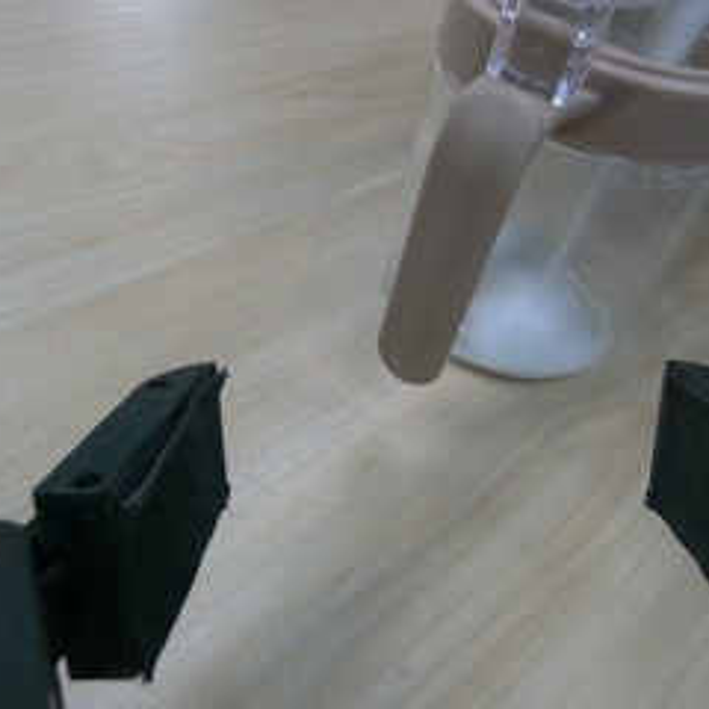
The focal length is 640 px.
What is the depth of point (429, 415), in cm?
17.7
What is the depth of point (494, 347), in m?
0.181
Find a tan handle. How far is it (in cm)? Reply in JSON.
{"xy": [500, 122], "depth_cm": 11.4}
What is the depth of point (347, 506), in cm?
15.3
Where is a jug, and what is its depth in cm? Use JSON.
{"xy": [580, 137], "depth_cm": 13.0}
